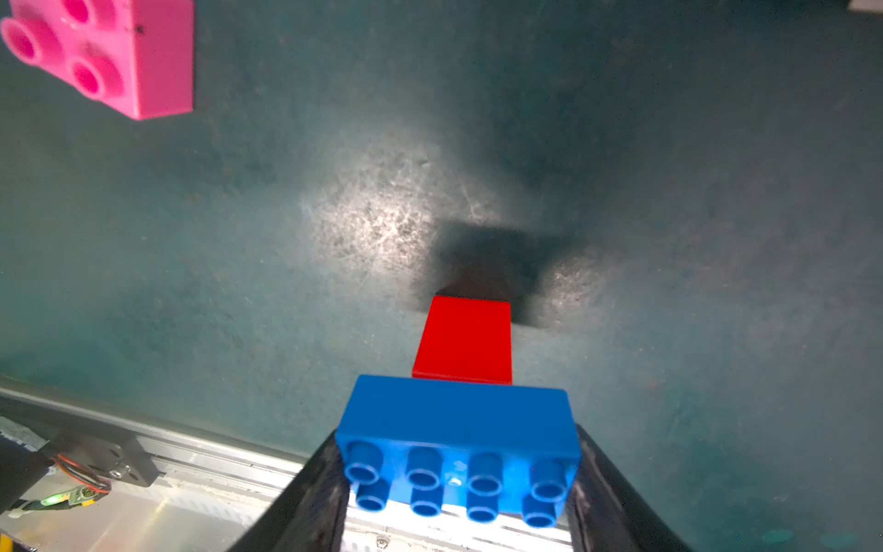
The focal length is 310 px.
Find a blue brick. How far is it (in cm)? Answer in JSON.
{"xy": [424, 434], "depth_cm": 7.4}
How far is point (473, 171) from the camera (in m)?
0.103
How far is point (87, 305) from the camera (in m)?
0.172
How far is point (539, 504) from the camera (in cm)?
7.8
